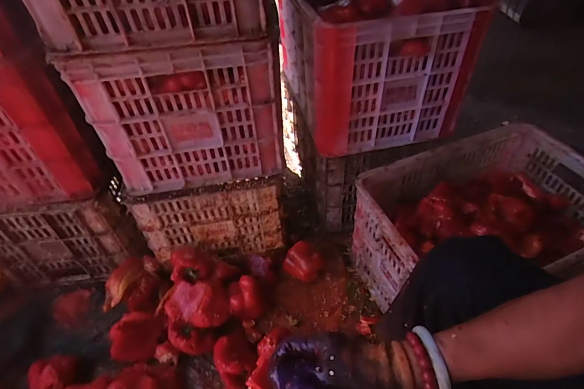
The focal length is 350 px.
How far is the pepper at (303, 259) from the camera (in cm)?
93.2
